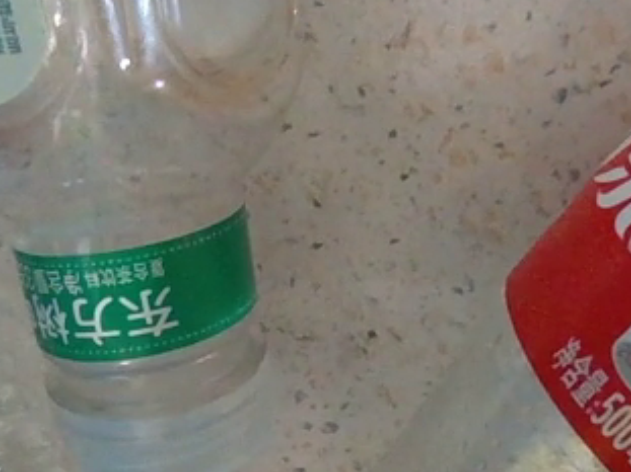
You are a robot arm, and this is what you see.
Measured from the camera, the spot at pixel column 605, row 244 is 97 millimetres away.
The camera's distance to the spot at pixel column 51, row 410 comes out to 145 millimetres.
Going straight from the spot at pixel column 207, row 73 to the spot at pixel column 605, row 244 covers 65 millimetres.
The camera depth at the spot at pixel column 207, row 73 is 124 millimetres.
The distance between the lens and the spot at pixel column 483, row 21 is 136 millimetres.
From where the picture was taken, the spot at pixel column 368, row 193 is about 156 millimetres away.
